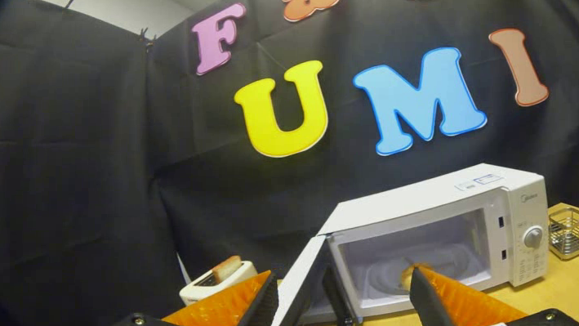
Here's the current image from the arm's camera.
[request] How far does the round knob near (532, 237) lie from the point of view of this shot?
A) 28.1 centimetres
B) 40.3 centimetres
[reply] A
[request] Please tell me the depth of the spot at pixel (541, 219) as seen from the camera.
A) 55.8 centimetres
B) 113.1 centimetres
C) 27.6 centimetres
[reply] C
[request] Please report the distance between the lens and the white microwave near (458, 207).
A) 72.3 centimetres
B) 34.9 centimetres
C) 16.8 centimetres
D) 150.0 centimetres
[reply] B
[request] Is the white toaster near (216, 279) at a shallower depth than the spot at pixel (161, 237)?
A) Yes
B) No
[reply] A
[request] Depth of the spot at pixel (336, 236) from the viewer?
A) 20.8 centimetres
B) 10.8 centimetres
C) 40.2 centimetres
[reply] C
